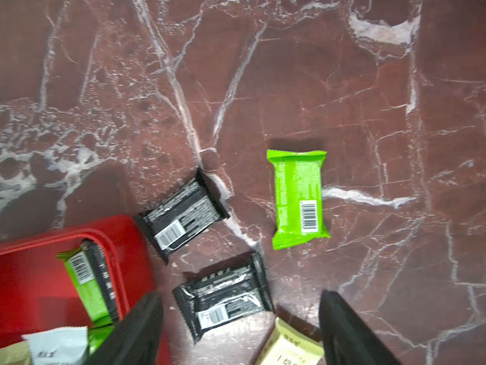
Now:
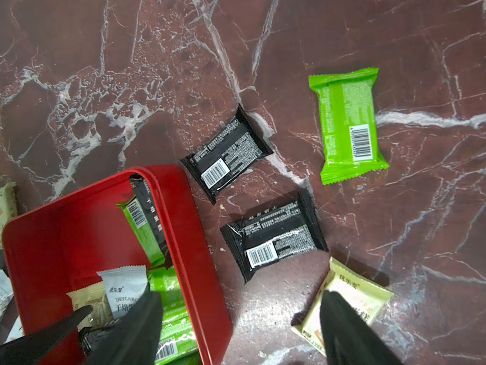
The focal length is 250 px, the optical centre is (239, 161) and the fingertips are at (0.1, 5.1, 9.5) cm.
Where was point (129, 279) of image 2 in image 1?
[64, 341]
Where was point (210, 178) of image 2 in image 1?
[165, 239]
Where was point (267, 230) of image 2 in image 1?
[220, 292]
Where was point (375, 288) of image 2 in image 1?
[312, 345]
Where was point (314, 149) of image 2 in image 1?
[267, 214]
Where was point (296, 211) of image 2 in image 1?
[249, 275]
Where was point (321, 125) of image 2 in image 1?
[275, 196]
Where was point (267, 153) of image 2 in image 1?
[224, 216]
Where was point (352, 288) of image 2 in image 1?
[294, 346]
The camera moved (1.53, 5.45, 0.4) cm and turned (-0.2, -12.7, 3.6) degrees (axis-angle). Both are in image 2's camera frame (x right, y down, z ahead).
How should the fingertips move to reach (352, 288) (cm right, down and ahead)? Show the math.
Match in image 1: (294, 346)
Lens distortion: small, but non-square pixels can throw off triangulation
Depth by eye ≈ 20.8 cm
Right of the camera ≈ 9.4 cm
Down from the camera ≈ 9.9 cm
Offset = (right, down, depth) − fingertips = (9.4, 9.9, 20.8) − (0.1, 5.1, 9.5) = (9.3, 4.8, 11.3) cm
Between the fingers? no
